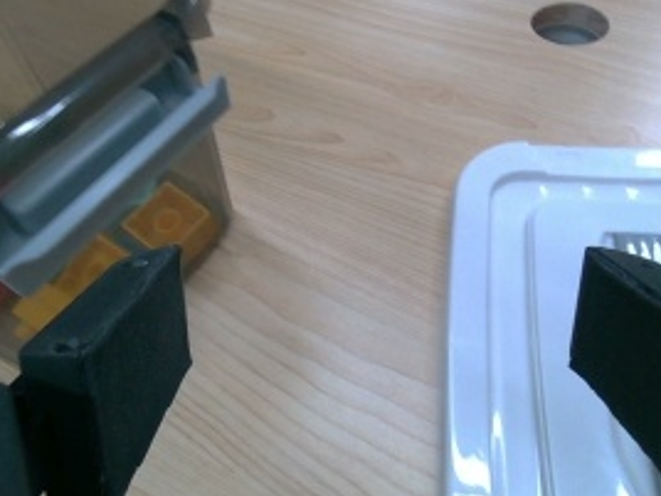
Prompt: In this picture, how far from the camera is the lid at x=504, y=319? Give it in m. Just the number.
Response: 0.231

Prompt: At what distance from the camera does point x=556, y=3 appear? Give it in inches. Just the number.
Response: 14.6

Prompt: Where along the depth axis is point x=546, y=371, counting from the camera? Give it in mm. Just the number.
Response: 215

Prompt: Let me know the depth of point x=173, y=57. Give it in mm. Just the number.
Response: 178

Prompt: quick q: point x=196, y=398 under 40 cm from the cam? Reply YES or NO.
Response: YES

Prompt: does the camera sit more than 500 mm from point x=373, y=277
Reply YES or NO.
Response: NO

